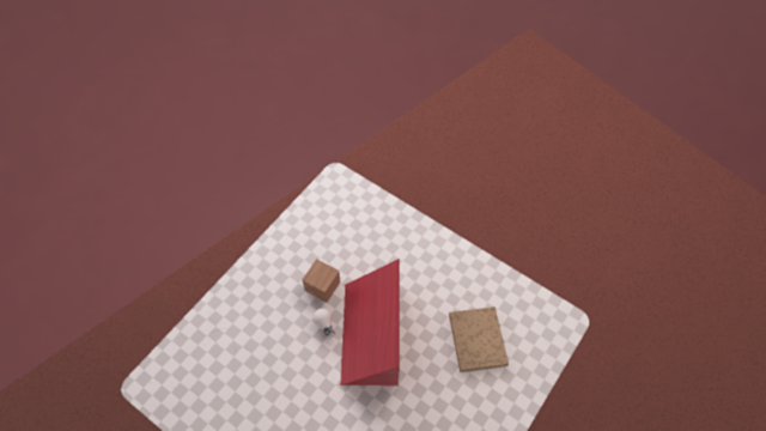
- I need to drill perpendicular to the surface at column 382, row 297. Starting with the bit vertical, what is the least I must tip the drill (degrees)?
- About 48°.
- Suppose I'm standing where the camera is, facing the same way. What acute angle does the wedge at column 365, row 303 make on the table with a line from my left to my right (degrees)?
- About 89°.
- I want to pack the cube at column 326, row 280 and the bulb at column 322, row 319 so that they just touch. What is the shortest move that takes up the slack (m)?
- About 0.013 meters.
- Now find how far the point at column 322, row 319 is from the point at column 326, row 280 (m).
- About 0.046 meters.
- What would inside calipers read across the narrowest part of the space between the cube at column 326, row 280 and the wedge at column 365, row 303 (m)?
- About 0.006 meters.
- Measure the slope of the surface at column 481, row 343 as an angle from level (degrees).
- About 0°.
